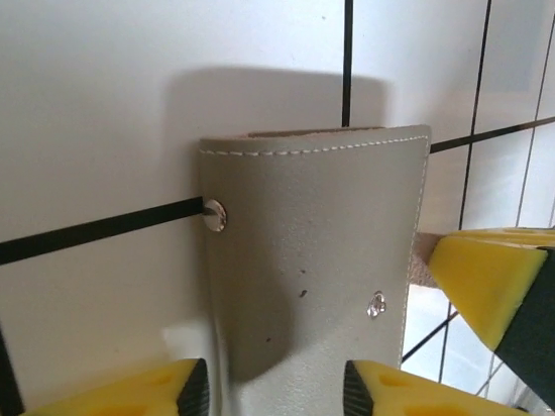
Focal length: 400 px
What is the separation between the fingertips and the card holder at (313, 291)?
2.2 cm
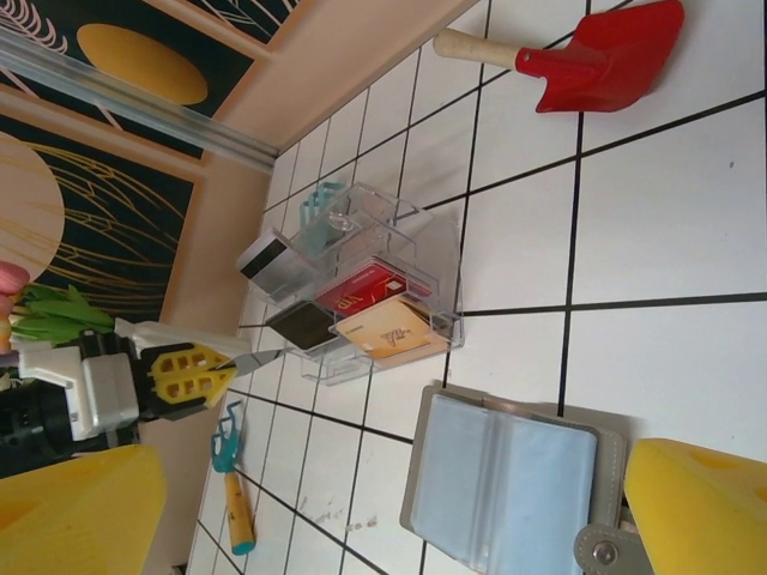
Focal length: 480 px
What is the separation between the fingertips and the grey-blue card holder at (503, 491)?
21.2 cm
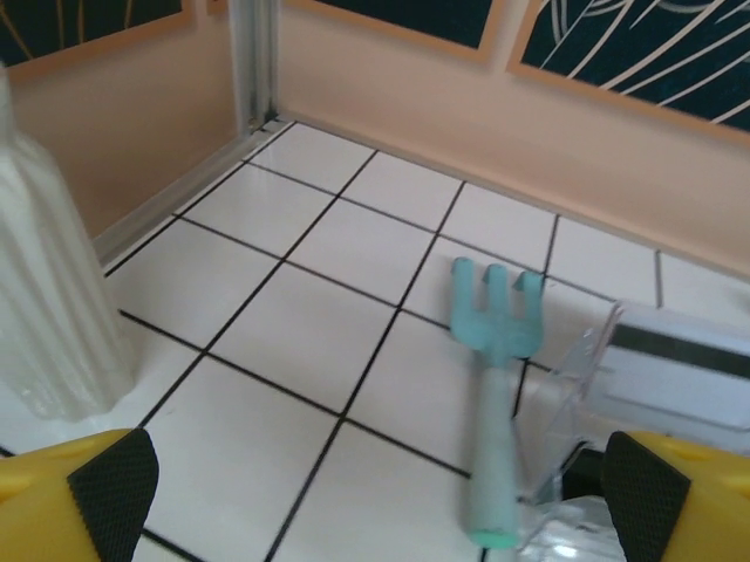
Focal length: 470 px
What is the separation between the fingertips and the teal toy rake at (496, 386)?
21.3 cm
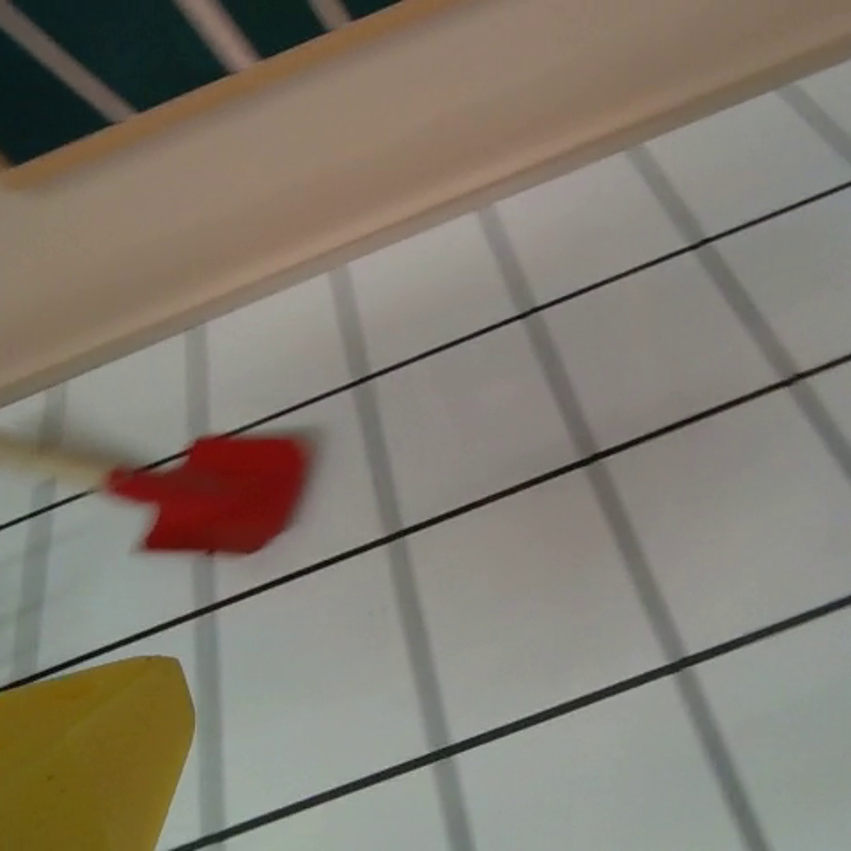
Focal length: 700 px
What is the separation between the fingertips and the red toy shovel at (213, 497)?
31.0 cm
